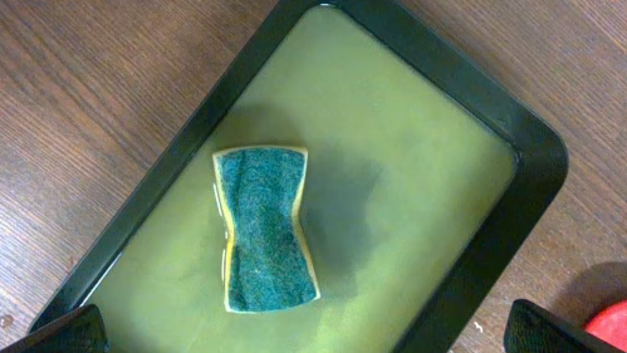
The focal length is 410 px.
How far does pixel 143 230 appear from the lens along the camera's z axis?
0.788ft

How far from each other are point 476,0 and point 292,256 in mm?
209

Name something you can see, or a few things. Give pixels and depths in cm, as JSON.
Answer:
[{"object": "olive tray", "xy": [408, 181], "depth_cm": 26.2}, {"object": "blue-green sponge", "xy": [267, 230], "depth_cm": 22.4}]

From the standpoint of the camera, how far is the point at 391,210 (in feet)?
0.854

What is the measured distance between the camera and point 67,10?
243 millimetres

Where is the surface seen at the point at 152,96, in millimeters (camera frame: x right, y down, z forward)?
(-98, -49, 247)

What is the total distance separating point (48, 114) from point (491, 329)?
0.312m

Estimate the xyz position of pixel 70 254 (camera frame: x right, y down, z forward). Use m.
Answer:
(-0.145, 0.047, 0.240)

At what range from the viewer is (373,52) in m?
0.262

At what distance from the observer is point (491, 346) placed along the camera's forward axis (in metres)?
0.272

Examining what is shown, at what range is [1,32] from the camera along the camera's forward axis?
23.8cm

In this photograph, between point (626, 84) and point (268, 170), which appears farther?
point (626, 84)

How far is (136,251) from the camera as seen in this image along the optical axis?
24.0 centimetres

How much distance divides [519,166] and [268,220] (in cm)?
16.8

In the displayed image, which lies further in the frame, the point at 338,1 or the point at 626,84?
the point at 626,84

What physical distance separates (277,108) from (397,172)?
0.283ft

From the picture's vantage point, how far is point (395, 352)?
0.258 metres

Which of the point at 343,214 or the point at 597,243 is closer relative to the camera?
the point at 343,214
